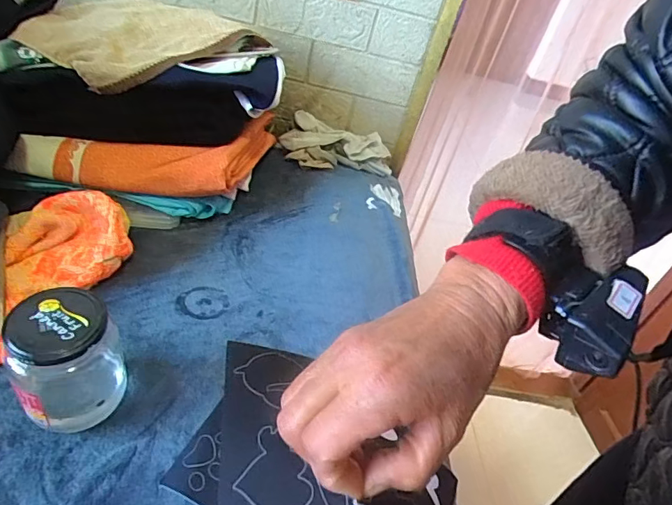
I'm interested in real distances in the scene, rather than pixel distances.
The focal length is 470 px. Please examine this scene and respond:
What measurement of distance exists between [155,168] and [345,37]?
1.583 ft

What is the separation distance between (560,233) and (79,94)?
61.0cm

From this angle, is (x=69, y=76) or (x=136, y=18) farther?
(x=136, y=18)

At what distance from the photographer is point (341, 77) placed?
93.1 cm

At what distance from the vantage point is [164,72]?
2.072 feet

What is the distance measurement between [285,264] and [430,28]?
54.8 centimetres

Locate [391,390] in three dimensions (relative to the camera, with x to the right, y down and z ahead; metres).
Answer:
(0.024, 0.059, 0.201)

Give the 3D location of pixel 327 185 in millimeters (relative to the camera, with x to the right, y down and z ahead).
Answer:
(-15, -117, 821)

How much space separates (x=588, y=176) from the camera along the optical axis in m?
0.259

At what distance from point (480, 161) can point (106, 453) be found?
1.033m

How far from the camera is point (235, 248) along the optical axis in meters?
0.647

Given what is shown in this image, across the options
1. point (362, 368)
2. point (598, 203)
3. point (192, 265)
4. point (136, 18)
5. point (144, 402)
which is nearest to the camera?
point (362, 368)

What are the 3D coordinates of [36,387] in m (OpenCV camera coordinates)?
(-0.241, 0.109, 0.372)

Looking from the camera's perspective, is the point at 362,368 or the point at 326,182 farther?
the point at 326,182

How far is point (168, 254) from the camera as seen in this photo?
0.617 meters

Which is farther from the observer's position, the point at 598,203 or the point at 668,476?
the point at 668,476

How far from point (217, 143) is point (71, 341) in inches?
15.84

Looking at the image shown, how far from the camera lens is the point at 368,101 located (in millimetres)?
947

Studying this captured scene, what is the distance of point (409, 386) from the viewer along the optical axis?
0.666ft

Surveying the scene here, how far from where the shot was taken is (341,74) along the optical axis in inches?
36.60

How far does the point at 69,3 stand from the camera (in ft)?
2.677

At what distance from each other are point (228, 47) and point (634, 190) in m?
0.644

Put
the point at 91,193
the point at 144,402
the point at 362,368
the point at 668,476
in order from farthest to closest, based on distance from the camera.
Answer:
the point at 91,193, the point at 144,402, the point at 668,476, the point at 362,368
